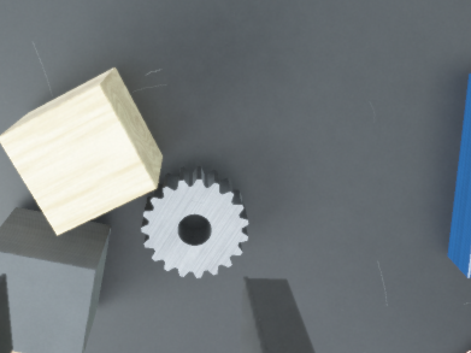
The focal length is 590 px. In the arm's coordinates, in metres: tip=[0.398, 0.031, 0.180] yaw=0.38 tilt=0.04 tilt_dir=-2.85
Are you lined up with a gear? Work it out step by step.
Gear: pixel (198, 241)
Where the gripper would land: (150, 190)
Gap right in the image ≈ 0.018 m
Gap up in the image ≈ -0.032 m
Image right, in the arm's axes = (cos(yaw), sin(yaw)) = (cos(0.38), sin(0.38)) = (0.929, 0.371)
Image up, in the arm's axes = (-sin(yaw), cos(yaw)) = (-0.371, 0.929)
Move = gap right × image right + gap up × image up = 0.018 × (0.929, 0.371) + (-0.032) × (-0.371, 0.929) = (0.029, -0.023) m
Target = tip + move = (0.398, 0.031) + (0.029, -0.023) = (0.427, 0.008) m
Length of the move = √(0.029² + (-0.023)²) = 0.037 m
Lined up (within 0.02 m)? 0.037 ≥ 0.02, so no
